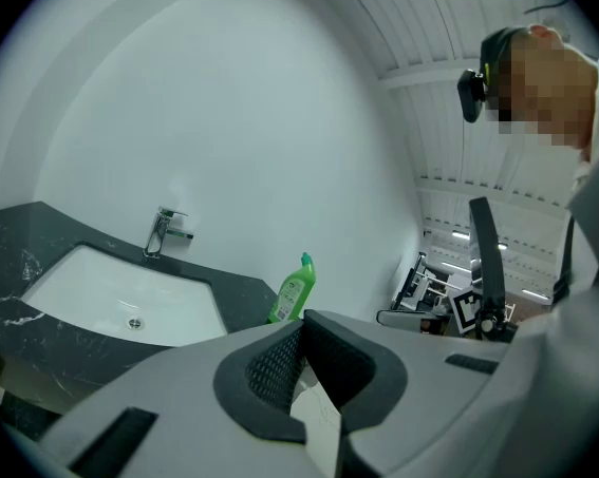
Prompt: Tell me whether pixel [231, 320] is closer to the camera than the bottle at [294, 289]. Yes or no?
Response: Yes.

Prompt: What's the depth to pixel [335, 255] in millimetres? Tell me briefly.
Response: The range from the camera to pixel [335, 255] is 1224 millimeters.

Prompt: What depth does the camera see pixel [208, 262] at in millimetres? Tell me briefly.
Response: The depth of pixel [208, 262] is 636 millimeters.

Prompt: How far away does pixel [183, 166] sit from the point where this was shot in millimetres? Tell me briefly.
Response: Pixel [183, 166] appears at a camera distance of 476 millimeters.

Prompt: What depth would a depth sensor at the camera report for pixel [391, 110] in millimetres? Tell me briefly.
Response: Pixel [391, 110] is at a depth of 1248 millimeters.

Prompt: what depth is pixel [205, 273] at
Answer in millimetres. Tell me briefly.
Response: The estimated depth of pixel [205, 273] from the camera is 572 millimeters.

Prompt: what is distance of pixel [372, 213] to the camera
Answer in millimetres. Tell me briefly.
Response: The range from the camera to pixel [372, 213] is 1447 millimeters.

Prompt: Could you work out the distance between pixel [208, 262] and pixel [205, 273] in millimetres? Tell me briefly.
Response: Straight-line distance, pixel [208, 262] to pixel [205, 273]: 77 millimeters.

